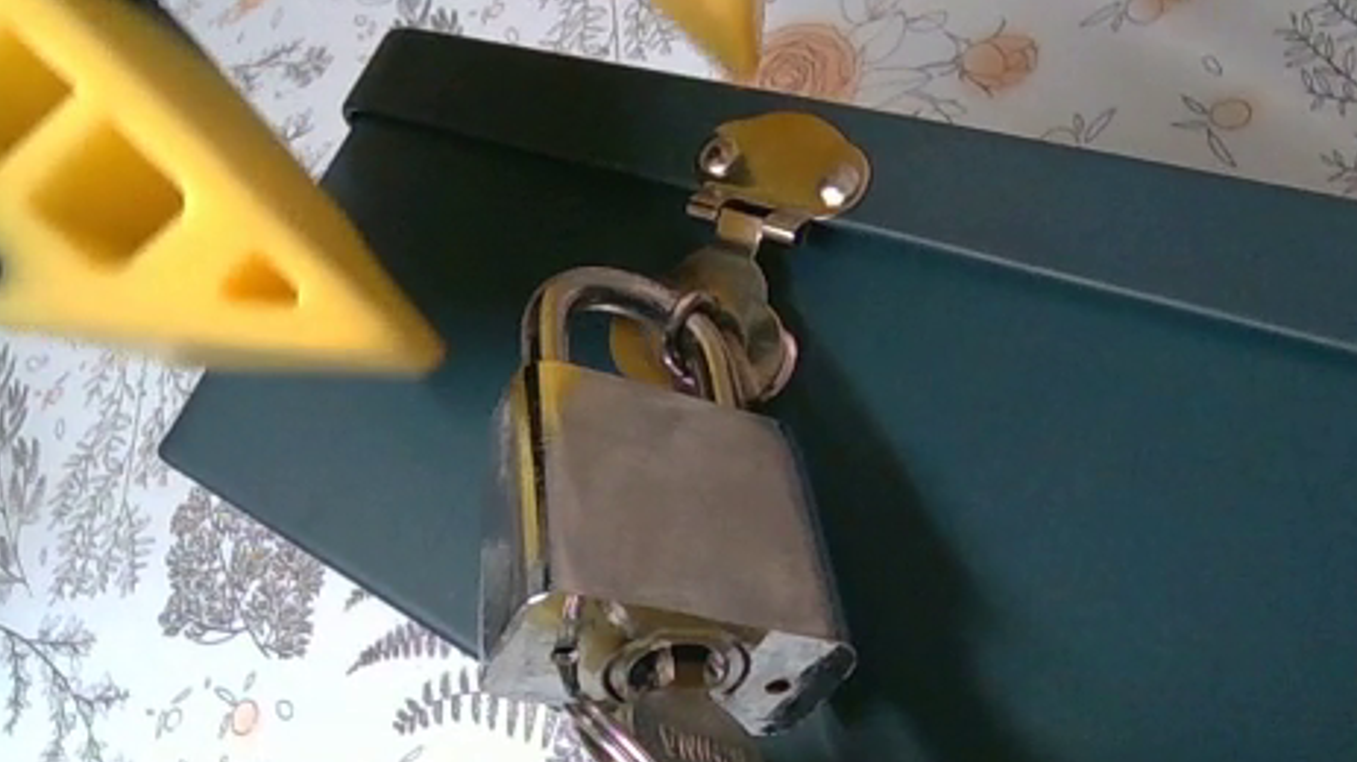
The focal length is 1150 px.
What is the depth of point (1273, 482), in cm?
9.8
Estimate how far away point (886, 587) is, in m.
0.109
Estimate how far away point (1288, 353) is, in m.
0.101
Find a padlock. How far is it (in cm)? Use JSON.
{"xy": [652, 523], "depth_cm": 9.4}
